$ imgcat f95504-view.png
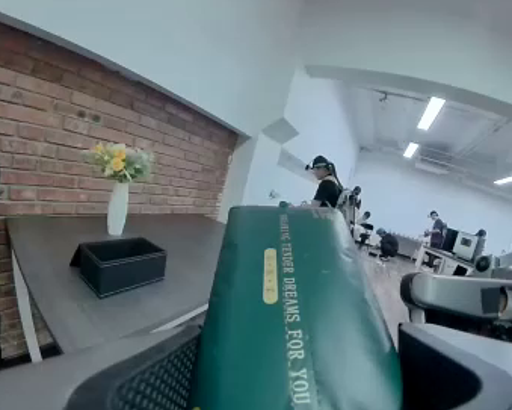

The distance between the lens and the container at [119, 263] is 51 centimeters.
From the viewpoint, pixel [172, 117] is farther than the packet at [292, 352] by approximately 119 centimeters.
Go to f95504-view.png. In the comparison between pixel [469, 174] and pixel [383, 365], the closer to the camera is pixel [383, 365].
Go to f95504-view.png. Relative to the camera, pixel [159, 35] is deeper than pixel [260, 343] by 81 centimeters.
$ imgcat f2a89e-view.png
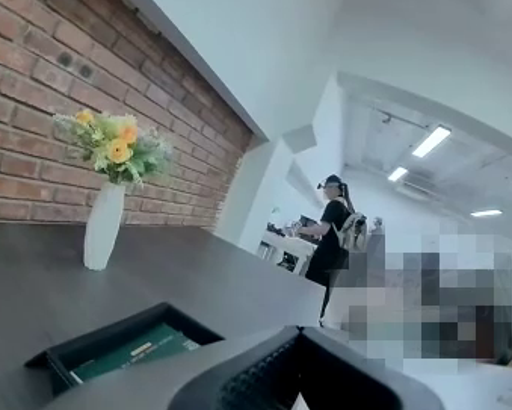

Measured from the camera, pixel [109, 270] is 52 centimeters away.
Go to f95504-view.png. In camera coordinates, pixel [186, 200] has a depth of 155 centimeters.
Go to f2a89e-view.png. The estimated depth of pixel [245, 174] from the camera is 149 centimeters.
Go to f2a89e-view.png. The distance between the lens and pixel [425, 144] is 291 centimeters.
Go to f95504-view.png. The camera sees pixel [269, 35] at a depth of 150 centimeters.
